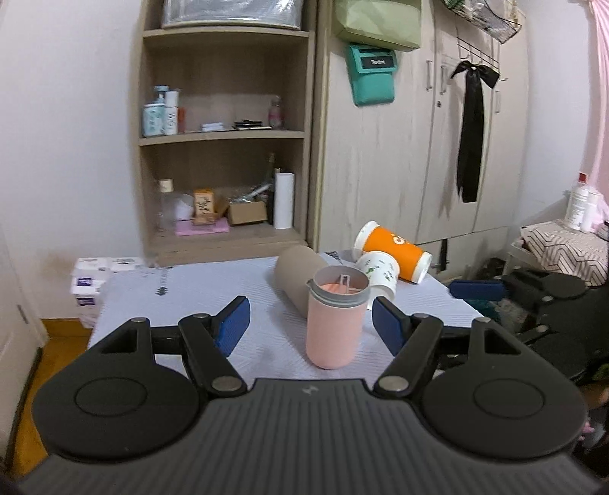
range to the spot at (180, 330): 9 cm
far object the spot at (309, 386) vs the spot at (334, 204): the spot at (334, 204)
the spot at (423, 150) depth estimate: 85 cm
